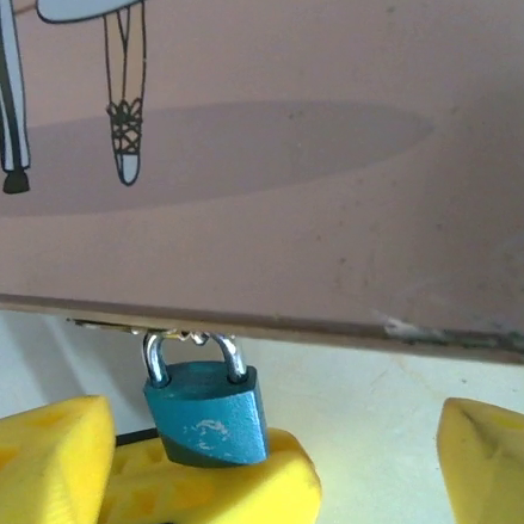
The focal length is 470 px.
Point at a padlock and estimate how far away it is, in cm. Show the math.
Position in the image: (207, 412)
Opposite edges: (146, 400), (261, 393)
Size in the image = √((261 - 146)² + (400 - 393)²) = 115 px
True size ≈ 2.6 cm
Distance from the camera = focal length × true size / size in the image = 470 × 2.6 / 115 = 10.6 cm
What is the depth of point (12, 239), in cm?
7.8
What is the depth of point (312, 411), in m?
0.146
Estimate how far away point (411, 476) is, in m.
0.133
